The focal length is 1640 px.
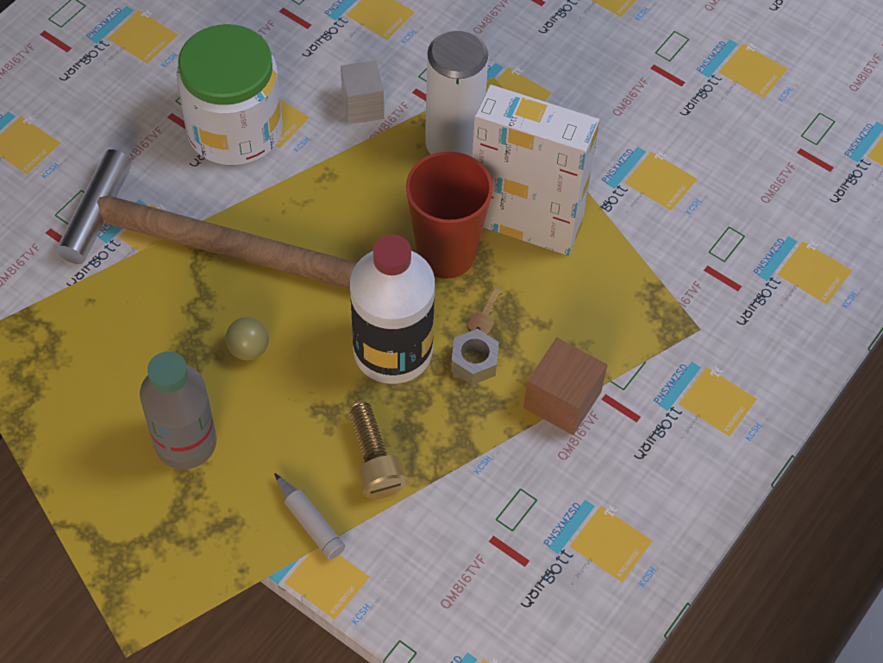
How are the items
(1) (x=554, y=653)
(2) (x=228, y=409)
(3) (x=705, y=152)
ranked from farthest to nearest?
(3) (x=705, y=152) > (2) (x=228, y=409) > (1) (x=554, y=653)

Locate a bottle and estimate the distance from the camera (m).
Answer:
(392, 312), 1.309 m

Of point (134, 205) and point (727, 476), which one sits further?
point (134, 205)

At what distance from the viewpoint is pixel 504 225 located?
1.47 meters

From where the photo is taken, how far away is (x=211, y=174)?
1.51 m

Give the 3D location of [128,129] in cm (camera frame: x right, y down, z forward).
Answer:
(-29.3, -18.9, 153.6)

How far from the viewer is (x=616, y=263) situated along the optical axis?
1.47 meters

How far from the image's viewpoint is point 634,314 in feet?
4.74

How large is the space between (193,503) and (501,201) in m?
0.37

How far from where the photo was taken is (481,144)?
1.38 m

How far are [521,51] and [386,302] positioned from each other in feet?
1.31

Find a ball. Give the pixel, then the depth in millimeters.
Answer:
(247,338), 1384 millimeters

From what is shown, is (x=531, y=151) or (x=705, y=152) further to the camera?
(x=705, y=152)

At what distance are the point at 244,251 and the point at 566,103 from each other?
1.142ft

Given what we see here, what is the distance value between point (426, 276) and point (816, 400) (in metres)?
0.36

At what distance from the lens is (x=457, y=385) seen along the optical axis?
55.34 inches

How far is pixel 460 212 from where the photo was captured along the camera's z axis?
145.6cm

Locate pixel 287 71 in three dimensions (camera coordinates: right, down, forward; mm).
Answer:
(-148, -249, 1574)

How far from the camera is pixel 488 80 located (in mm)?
1573
